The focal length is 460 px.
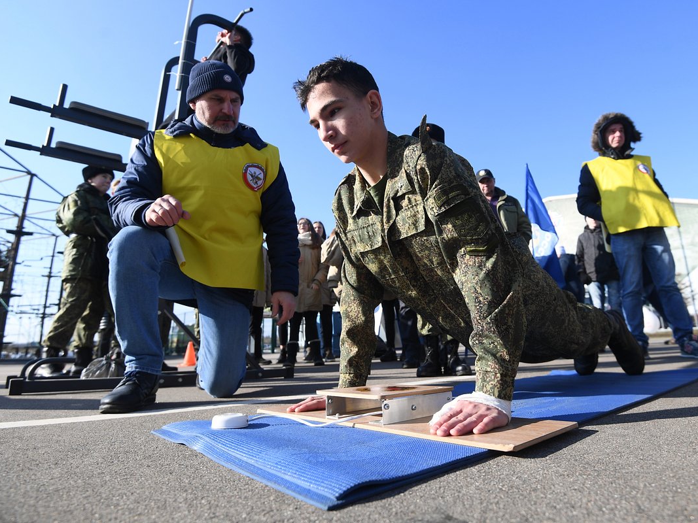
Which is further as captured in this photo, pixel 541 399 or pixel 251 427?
pixel 541 399

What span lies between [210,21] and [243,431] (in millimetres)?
5016

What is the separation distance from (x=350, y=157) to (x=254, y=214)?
3.18ft

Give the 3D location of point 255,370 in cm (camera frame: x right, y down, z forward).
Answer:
(-76, 88, 371)

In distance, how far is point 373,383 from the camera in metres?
3.20

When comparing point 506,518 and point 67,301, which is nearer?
point 506,518

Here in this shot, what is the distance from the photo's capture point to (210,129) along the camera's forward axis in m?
2.59

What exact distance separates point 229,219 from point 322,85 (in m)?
0.95

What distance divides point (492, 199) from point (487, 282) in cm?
372

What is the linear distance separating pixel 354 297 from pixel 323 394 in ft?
1.78

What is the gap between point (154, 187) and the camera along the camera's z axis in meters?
2.41

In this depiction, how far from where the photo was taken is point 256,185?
2623 mm

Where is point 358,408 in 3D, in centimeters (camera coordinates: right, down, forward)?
(4, 54, 167)

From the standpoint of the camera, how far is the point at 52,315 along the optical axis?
1496 cm

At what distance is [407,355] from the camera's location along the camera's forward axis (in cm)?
503

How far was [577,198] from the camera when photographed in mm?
4642

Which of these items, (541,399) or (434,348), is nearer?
(541,399)

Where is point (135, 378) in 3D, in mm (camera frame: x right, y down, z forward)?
(-997, 545, 2139)

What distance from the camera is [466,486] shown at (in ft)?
2.84

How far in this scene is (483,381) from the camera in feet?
4.49

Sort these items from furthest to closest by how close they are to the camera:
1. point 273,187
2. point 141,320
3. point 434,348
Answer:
1. point 434,348
2. point 273,187
3. point 141,320

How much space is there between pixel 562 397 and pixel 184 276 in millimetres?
1968

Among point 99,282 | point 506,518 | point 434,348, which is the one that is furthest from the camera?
point 99,282
